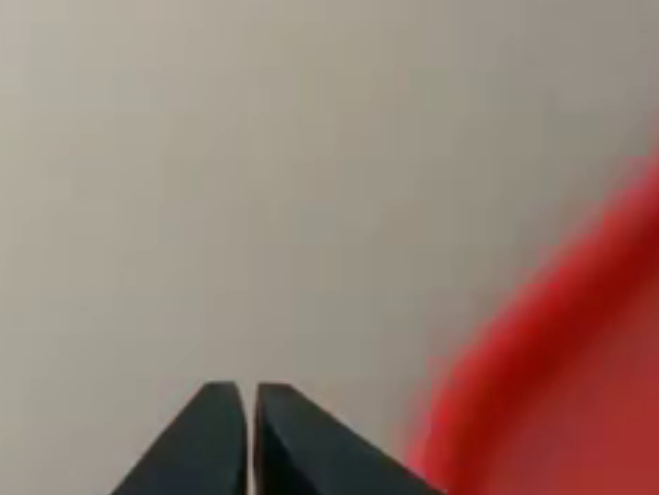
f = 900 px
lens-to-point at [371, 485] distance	7.8 cm.
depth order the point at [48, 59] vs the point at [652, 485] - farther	The point at [48, 59].
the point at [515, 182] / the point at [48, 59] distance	18.2 cm.
